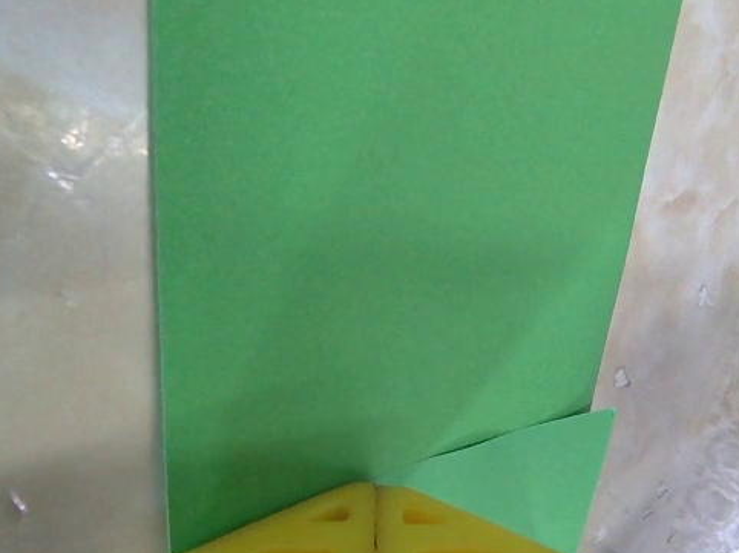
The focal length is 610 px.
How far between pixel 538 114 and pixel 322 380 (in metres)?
0.06

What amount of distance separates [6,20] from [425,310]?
2.43 inches

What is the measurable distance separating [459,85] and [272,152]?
0.102ft

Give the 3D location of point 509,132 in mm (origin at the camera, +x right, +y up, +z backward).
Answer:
(21, 22, -93)

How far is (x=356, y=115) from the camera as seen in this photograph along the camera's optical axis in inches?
2.83

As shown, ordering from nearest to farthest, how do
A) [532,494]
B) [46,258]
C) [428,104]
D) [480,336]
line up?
[46,258]
[428,104]
[480,336]
[532,494]

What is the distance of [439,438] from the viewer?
0.10 metres

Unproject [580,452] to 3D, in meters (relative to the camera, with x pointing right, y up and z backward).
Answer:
(0.050, -0.042, -0.140)

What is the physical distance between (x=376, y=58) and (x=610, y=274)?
0.268 ft

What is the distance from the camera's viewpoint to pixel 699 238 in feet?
0.55

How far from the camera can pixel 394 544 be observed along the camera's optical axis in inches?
2.78

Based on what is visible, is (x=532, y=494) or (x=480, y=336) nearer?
(x=480, y=336)

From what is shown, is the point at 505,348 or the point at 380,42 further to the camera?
the point at 505,348

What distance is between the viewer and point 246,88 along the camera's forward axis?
0.06 m

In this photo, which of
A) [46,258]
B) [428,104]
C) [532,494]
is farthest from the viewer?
[532,494]

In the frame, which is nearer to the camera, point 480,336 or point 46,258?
point 46,258

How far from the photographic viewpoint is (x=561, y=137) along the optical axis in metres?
0.10

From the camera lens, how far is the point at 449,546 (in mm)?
71

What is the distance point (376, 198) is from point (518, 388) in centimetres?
5.7

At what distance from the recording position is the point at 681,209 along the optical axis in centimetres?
15.2

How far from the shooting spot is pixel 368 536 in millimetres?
72

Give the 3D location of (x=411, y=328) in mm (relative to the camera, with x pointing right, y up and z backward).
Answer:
(6, -8, -89)

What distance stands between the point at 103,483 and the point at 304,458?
26 millimetres
